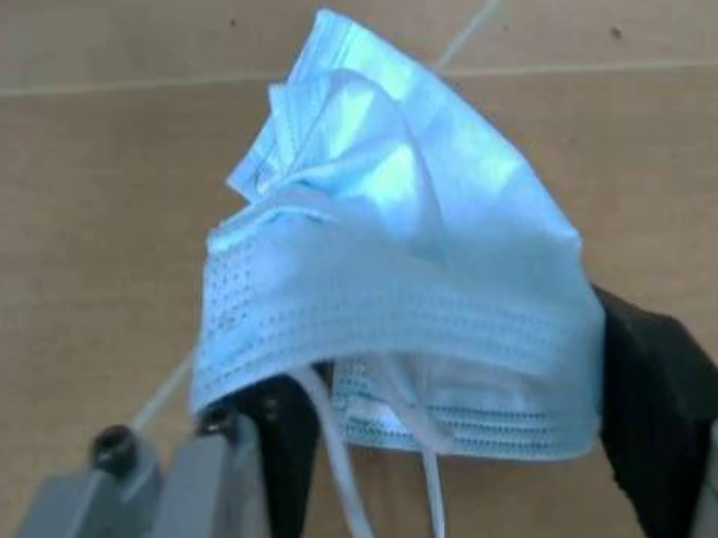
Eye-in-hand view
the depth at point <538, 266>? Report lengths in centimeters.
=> 10.9 cm
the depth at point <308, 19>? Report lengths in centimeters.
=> 18.4 cm
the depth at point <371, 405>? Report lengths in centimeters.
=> 11.6 cm
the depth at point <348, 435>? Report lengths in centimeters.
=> 12.3 cm
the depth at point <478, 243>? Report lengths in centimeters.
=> 11.3 cm
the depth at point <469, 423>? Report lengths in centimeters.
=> 11.3 cm
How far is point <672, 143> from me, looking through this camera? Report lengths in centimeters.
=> 15.4 cm
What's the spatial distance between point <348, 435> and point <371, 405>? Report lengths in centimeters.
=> 1.1 cm
